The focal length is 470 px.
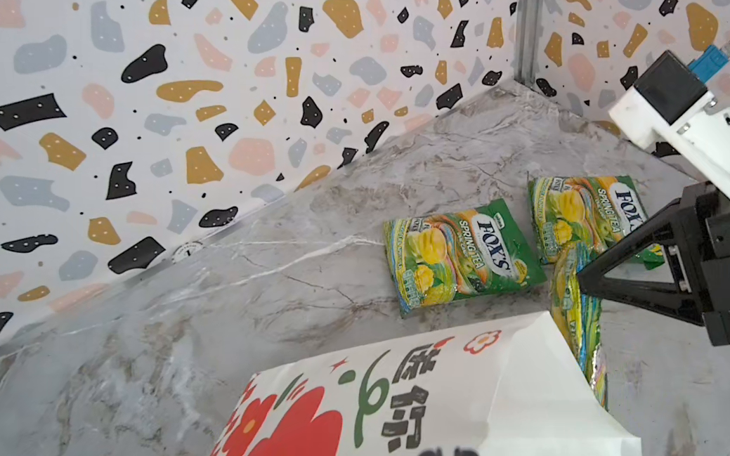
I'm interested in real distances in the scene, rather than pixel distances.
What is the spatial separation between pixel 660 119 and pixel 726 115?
1.55 inches

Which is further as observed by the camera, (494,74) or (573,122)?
(494,74)

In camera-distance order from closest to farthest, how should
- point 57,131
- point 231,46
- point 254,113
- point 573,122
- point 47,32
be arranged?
point 47,32 → point 57,131 → point 231,46 → point 254,113 → point 573,122

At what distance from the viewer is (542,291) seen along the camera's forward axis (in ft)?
1.651

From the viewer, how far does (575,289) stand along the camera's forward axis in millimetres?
305

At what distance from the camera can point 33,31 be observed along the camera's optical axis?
18.81 inches

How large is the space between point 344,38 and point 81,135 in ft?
1.015

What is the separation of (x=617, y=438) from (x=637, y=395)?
311 mm

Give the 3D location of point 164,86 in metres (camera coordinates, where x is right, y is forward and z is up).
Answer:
(-0.209, 0.557, 0.144)

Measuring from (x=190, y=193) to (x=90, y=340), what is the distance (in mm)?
182

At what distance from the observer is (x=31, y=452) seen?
0.496 m

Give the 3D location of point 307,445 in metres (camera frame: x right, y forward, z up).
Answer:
(-0.025, 0.237, -0.097)

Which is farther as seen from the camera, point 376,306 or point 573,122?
point 573,122

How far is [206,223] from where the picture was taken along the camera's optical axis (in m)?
0.672

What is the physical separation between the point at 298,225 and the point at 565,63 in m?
0.517

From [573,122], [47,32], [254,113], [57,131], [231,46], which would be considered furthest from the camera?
[573,122]

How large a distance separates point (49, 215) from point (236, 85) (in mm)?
229

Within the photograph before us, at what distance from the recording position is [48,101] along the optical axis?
0.513 m

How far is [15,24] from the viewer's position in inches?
18.49

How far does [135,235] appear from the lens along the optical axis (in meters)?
0.632

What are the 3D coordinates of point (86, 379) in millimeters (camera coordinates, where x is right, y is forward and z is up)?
(-271, 540, -140)

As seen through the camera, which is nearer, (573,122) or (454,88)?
(573,122)

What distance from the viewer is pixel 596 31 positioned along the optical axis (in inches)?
26.84
